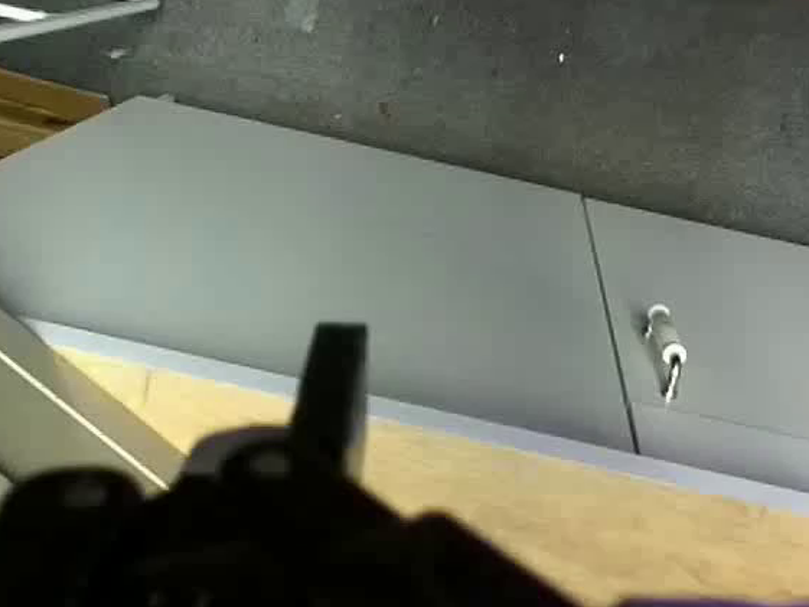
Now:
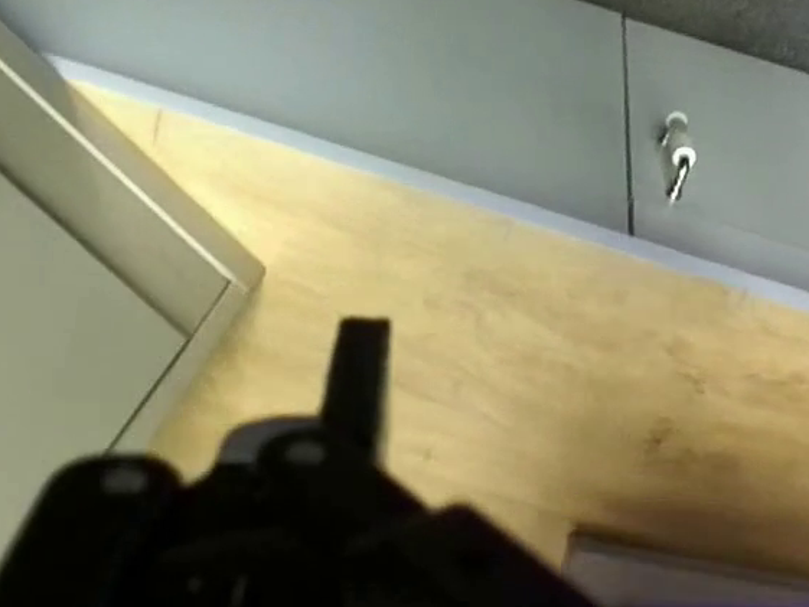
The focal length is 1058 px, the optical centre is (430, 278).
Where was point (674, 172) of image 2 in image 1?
[666, 370]
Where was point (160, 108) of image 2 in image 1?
[151, 368]
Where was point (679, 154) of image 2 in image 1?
[670, 352]
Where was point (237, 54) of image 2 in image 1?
[218, 291]
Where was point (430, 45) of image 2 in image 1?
[404, 253]
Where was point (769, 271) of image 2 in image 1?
[780, 475]
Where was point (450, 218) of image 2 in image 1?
[456, 455]
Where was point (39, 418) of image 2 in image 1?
out of view
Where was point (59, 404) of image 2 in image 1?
out of view
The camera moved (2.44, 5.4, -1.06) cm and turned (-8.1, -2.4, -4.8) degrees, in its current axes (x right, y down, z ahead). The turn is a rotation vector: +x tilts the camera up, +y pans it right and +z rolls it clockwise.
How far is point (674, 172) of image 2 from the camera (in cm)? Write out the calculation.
Match in image 1: (666, 370)
Lens distortion: small
With the camera's turn undone = (666, 370) rotated by (8.1, 2.4, 4.8) degrees = (710, 242)
Disparity in y = 242 - 172 = 70 px
Pixels from centre = 242 - 278 = -36 px
Depth = (focal length · move down - pixels from centre · move ahead) / disparity = (1058 · 5.4 - (-36) · (-1.06)) / 70 = (5713.2 - 38.16) / 70 = 5675.04 / 70 = 81.1 cm
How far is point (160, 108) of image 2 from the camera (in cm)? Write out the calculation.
Match in image 1: (151, 368)
Lens distortion: small
With the camera's turn undone = (151, 368) rotated by (8.1, 2.4, 4.8) degrees = (198, 197)
Disparity in y = 197 - 108 = 89 px
Pixels from centre = 197 - 278 = -81 px
Depth = (focal length · move down - pixels from centre · move ahead) / disparity = (1058 · 5.4 - (-81) · (-1.06)) / 89 = (5713.2 - 85.86) / 89 = 5627.34 / 89 = 63.2 cm
